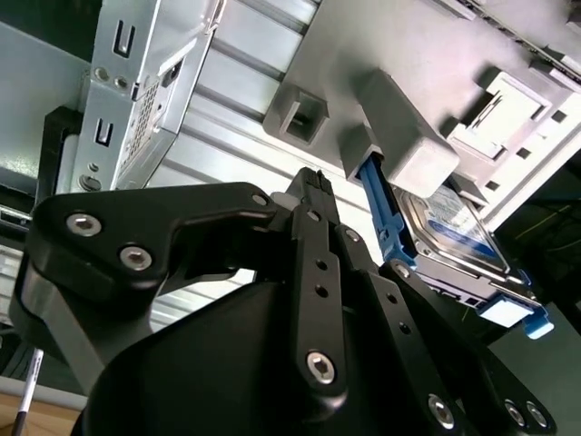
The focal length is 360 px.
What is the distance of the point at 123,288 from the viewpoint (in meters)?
0.067

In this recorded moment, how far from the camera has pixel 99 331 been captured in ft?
0.217

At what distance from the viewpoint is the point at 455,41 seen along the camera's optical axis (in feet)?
0.894

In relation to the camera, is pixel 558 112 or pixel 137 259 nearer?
pixel 137 259

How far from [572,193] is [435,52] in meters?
1.365

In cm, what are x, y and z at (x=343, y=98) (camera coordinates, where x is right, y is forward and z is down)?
(4.5, 30.0, -9.8)

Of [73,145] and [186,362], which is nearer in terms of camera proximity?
[186,362]

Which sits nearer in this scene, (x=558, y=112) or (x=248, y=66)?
(x=248, y=66)

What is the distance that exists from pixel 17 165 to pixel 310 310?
163mm

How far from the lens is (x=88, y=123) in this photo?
0.452ft

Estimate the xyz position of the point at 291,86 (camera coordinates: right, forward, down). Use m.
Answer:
(0.002, 0.295, -0.106)

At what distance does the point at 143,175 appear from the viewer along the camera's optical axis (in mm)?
251

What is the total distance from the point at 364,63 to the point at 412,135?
13.0cm

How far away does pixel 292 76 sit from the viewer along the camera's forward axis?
29.1 centimetres

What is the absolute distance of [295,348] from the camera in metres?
0.065

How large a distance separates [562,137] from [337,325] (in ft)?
1.177

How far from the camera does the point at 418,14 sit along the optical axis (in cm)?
26.2

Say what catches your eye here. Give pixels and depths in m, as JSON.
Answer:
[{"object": "fixture", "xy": [408, 145], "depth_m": 0.179}, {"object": "disk", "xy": [454, 245], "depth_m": 0.224}]
